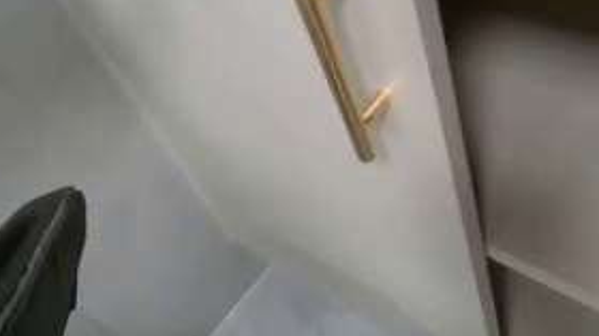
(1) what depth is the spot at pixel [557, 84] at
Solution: Roughly 61.2 cm.
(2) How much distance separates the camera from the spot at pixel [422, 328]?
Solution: Roughly 72.2 cm.
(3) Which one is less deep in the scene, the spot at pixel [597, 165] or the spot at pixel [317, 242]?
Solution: The spot at pixel [597, 165].
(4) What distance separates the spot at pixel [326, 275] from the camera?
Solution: Roughly 81.6 cm.
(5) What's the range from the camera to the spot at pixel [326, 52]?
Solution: Roughly 35.3 cm.
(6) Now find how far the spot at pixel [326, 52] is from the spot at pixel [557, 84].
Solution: Roughly 33.4 cm.
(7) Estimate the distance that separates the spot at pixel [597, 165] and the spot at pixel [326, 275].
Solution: Roughly 35.4 cm.
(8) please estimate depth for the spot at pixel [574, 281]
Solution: Roughly 51.0 cm.
